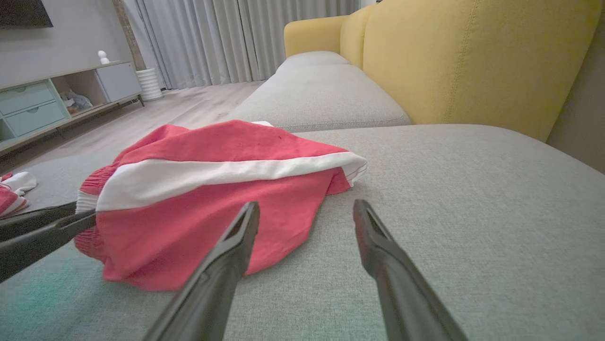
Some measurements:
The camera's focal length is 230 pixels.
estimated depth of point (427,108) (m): 0.62
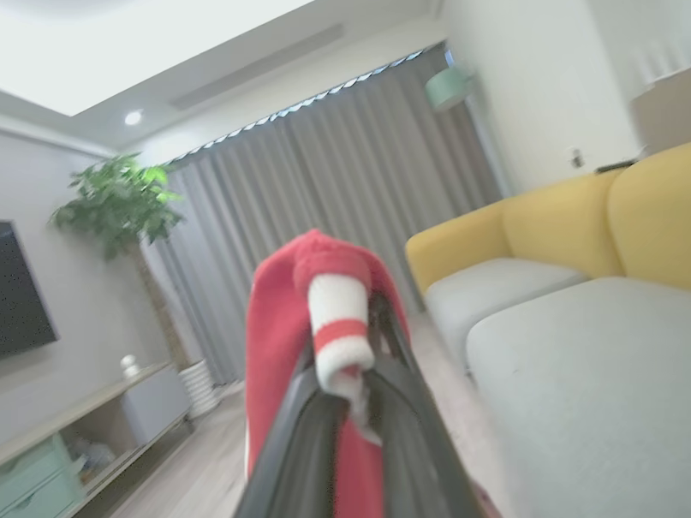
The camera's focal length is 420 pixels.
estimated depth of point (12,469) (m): 1.55
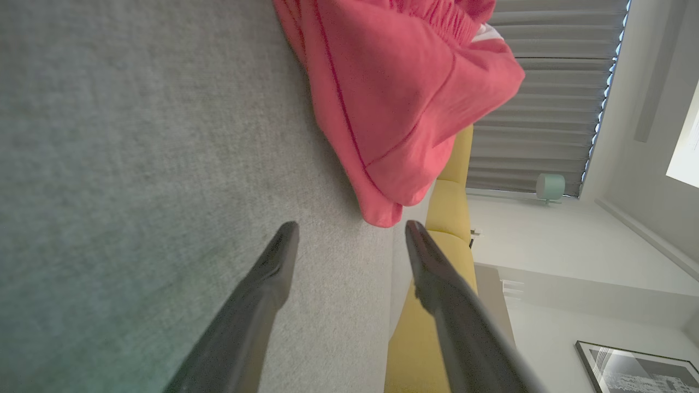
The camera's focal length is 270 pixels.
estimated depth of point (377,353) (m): 0.34
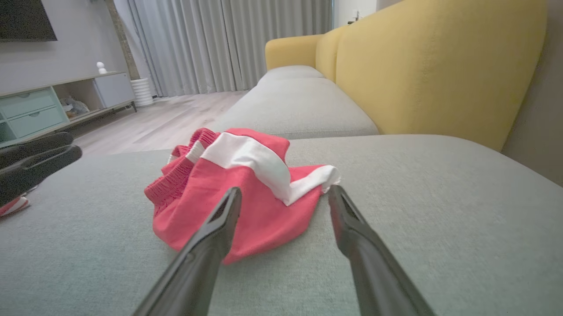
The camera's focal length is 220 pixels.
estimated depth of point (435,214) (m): 0.24
